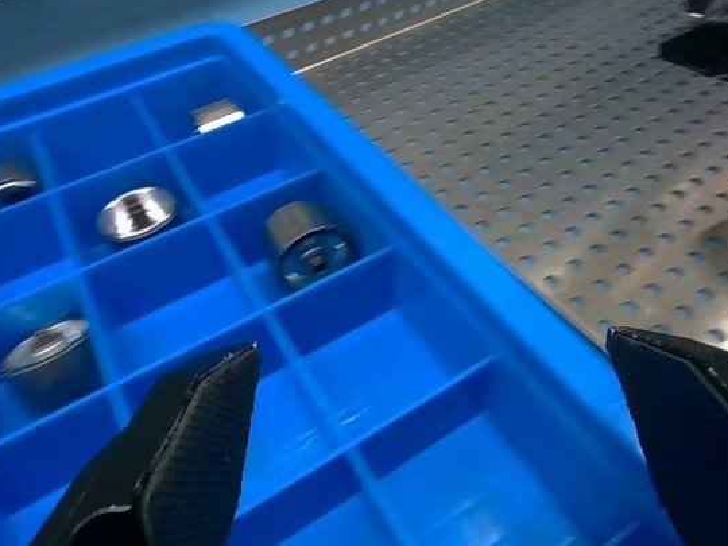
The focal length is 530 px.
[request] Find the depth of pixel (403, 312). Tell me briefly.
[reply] The distance from the camera to pixel (403, 312) is 0.207 m.
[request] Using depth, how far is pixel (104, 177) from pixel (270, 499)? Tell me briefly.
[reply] Going straight from pixel (104, 177) to pixel (270, 499) covers 0.166 m.
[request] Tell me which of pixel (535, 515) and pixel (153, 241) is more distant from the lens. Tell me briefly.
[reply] Comparing pixel (535, 515) with pixel (153, 241), the object at greater depth is pixel (153, 241).
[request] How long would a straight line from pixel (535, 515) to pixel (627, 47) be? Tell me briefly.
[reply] A straight line from pixel (535, 515) to pixel (627, 47) would be 0.331 m long.
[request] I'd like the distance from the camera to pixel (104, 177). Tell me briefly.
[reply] The distance between the lens and pixel (104, 177) is 0.234 m.
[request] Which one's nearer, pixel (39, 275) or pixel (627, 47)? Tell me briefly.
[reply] For pixel (39, 275) versus pixel (627, 47), closer to the camera is pixel (39, 275).
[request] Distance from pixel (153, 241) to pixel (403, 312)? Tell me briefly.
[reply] The distance of pixel (403, 312) from pixel (153, 241) is about 0.100 m.
